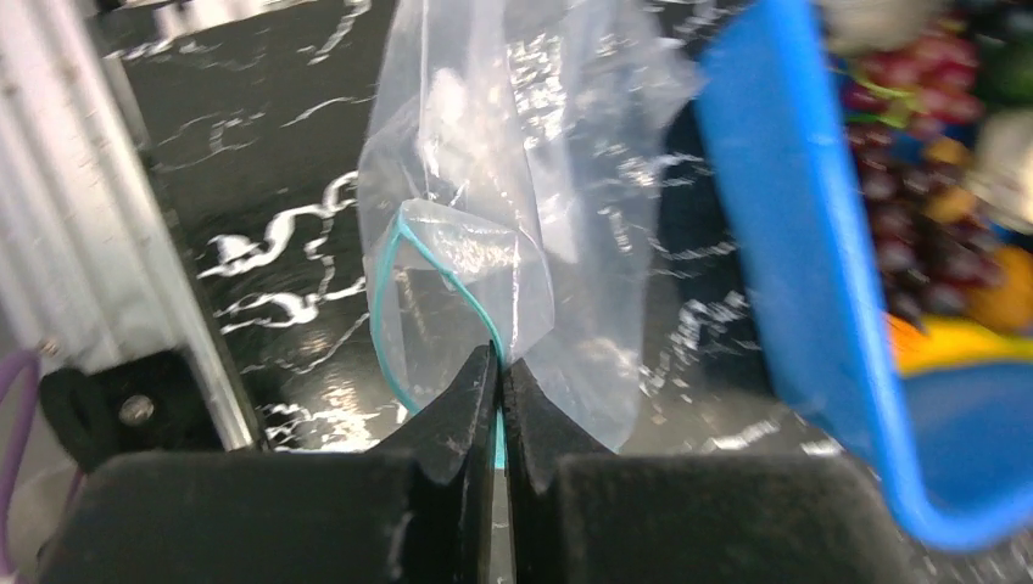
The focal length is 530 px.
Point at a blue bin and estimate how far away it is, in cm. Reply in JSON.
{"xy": [937, 426], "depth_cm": 30.8}
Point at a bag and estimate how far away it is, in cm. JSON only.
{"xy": [536, 88], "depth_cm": 30.9}
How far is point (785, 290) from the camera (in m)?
0.295
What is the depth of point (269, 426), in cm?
30.9
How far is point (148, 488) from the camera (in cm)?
3.2
